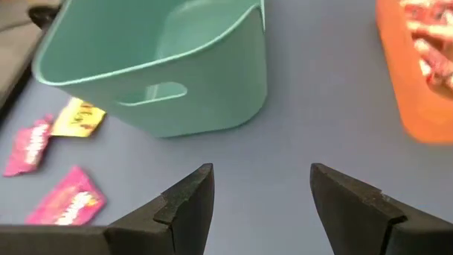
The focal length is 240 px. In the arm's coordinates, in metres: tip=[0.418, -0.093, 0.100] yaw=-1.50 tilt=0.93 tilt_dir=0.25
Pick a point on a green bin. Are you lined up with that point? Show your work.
Green bin: pixel (164, 67)
Spot straight below the gripper: (284, 226)
Gap right in the image ≈ -0.058 m
Gap up in the image ≈ 0.079 m
Image right, in the arm's axes = (cos(yaw), sin(yaw)) = (cos(-1.50), sin(-1.50)) = (0.071, -0.997)
Image up, in the arm's axes = (-sin(yaw), cos(yaw)) = (0.997, 0.071)
Move = gap right × image right + gap up × image up = -0.058 × (0.071, -0.997) + 0.079 × (0.997, 0.071) = (0.075, 0.063) m
Goal = tip + move = (0.418, -0.093) + (0.075, 0.063) = (0.493, -0.030) m
Distance to move = √(0.075² + 0.063²) = 0.098 m
Lined up (within 0.02 m)? 0.098 ≥ 0.02, so no
